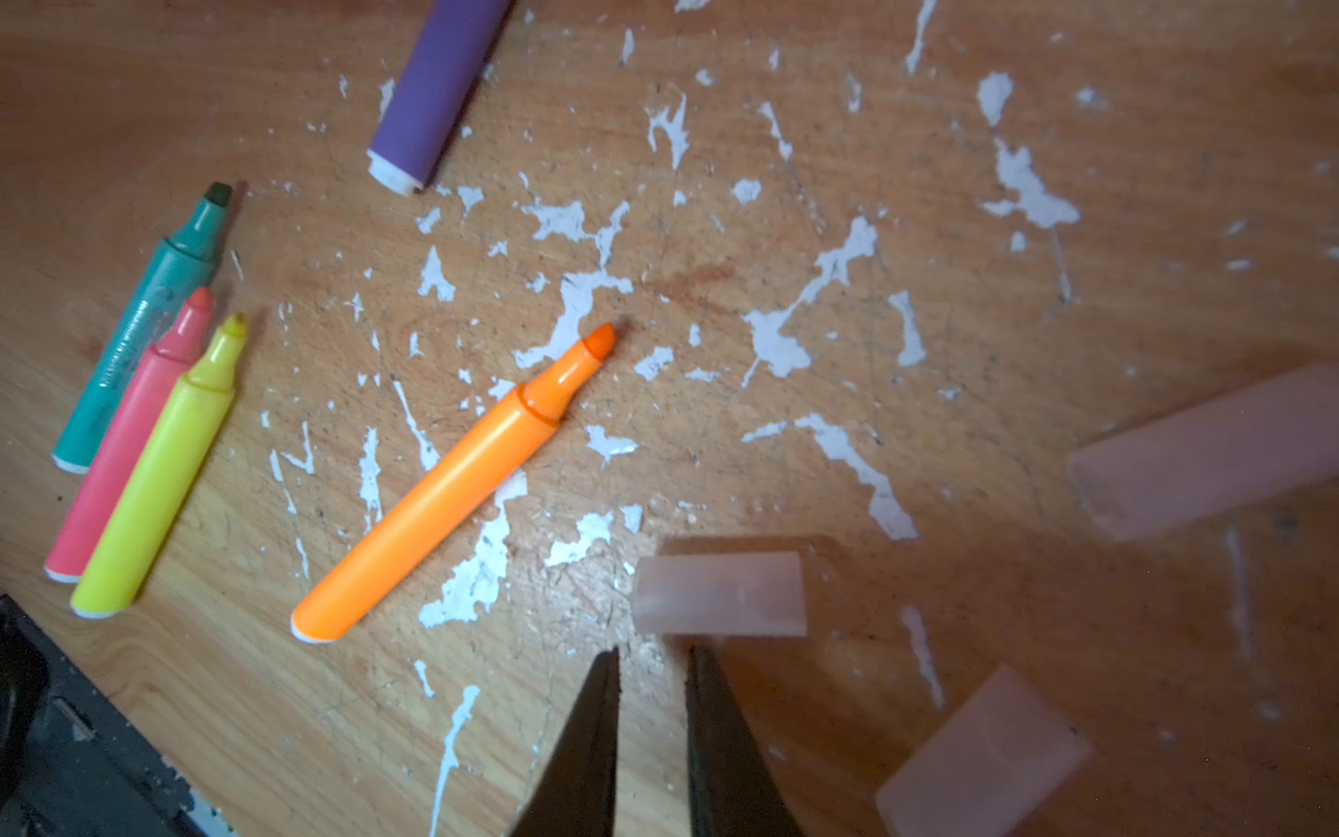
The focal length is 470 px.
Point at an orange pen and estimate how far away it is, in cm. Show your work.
Pixel: (450, 485)
Edge pixels: (303, 640), (614, 329)
Span in the image = √((614 - 303)² + (640 - 329)²) = 440 px
Actual span ≈ 12.1 cm
Distance = focal length × actual span / span in the image = 470 × 12.1 / 440 = 12.9 cm
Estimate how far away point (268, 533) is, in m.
0.159
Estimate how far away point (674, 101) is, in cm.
11.8
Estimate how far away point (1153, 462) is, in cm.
8.4
